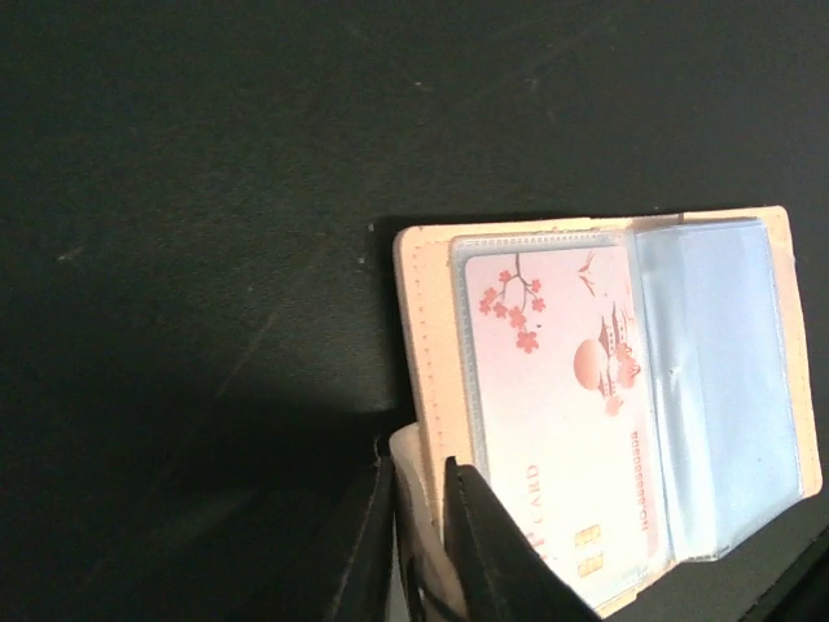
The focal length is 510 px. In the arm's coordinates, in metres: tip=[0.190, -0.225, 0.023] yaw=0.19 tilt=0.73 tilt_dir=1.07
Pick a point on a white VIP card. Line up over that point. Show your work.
White VIP card: at (553, 340)
Where the gripper would land: (391, 478)
Error right in the picture ≈ 0.044 m
Error up in the picture ≈ 0.029 m
Picture right, in the arm's axes = (cos(yaw), sin(yaw)) = (cos(0.19), sin(0.19)) = (0.982, 0.189)
Picture up, in the arm's axes = (-sin(yaw), cos(yaw)) = (-0.189, 0.982)
Move = error right × picture right + error up × picture up = 0.044 × (0.982, 0.189) + 0.029 × (-0.189, 0.982) = (0.038, 0.037) m
Goal = tip + move = (0.190, -0.225) + (0.038, 0.037) = (0.228, -0.188) m
Distance to move = √(0.038² + 0.037²) = 0.053 m
Lined up to begin with (within 0.02 m)? 0.053 ≥ 0.02, so no
